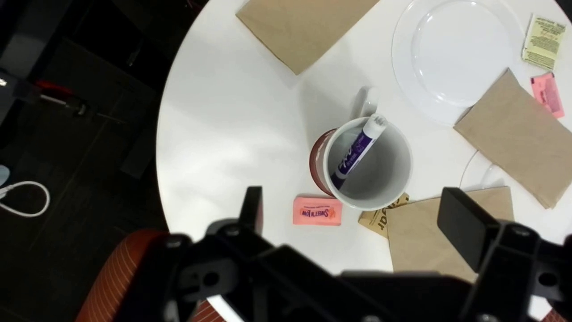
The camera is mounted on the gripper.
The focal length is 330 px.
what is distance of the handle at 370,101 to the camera 13.2 inches
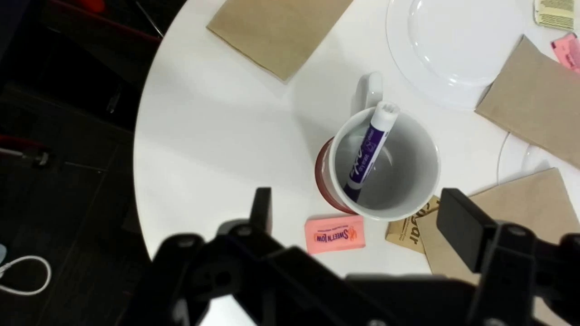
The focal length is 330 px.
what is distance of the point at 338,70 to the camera 14.8 inches
